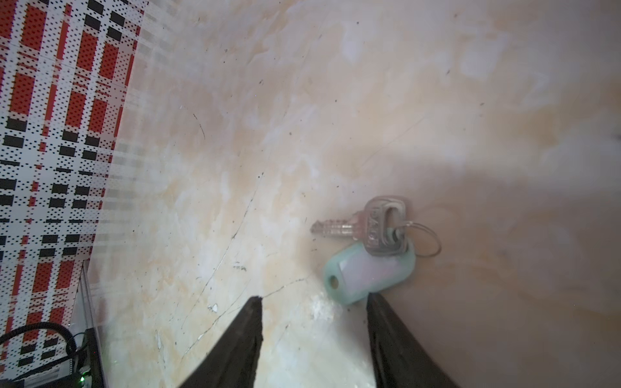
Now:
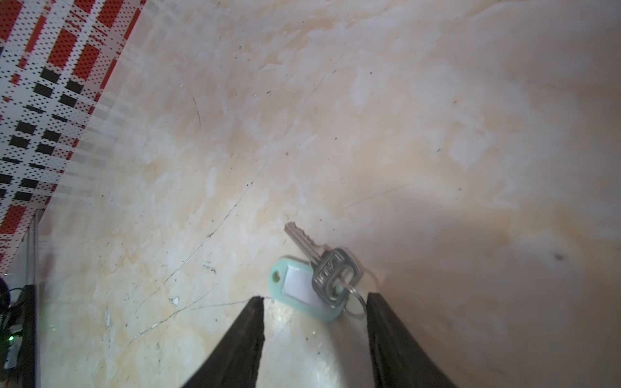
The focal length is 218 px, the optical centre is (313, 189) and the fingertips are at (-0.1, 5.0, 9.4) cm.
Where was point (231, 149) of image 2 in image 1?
[237, 148]
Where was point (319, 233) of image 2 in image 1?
[338, 201]
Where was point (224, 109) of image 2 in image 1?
[223, 114]
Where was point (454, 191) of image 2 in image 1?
[475, 108]
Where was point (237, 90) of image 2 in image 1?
[231, 91]
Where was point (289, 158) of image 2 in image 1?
[294, 137]
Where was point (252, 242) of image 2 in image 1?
[275, 230]
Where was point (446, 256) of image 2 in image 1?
[483, 180]
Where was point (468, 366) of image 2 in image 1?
[535, 291]
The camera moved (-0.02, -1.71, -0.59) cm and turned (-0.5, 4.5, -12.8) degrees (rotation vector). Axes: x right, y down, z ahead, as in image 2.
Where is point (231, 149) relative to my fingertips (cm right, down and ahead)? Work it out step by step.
Same point in image 1: (237, 148)
Lens distortion: small
With the camera's turn undone = (237, 148) rotated by (0.5, -4.5, 12.8) degrees = (229, 127)
Disparity in y = 127 - 149 = -22 px
Pixels from centre = 127 - 189 = -62 px
Depth = (focal length * move down - pixels from centre * move ahead) / disparity = (218 * (-1.71) - (-62) * (-0.59)) / (-22) = (-372.78 - 36.58) / (-22) = -409.36 / (-22) = 18.6 cm
Right of the camera ≈ -7.1 cm
Down from the camera ≈ -3.3 cm
Offset = (right, down, depth) - fingertips = (-7.1, -3.3, 18.6) - (-0.1, 5.0, 9.4) = (-7.0, -8.3, 9.2) cm
Between the fingers? no
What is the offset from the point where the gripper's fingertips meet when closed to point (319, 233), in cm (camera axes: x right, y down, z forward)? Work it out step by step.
Same point in image 1: (338, 201)
Lens distortion: small
With the camera's turn undone = (338, 201) rotated by (0.5, -4.5, 12.8) degrees = (318, 202)
Disparity in y = 202 - 233 = -31 px
Pixels from centre = 202 - 189 = 13 px
Depth = (focal length * move down - pixels from centre * move ahead) / disparity = (218 * (-1.71) - 13 * (-0.59)) / (-31) = (-372.78 - (-7.67)) / (-31) = -365.11 / (-31) = 11.8 cm
Right of the camera ≈ 0.3 cm
Down from the camera ≈ 2.2 cm
Offset = (right, down, depth) - fingertips = (0.3, 2.2, 11.8) - (-0.1, 5.0, 9.4) = (0.4, -2.8, 2.4) cm
Between the fingers? no
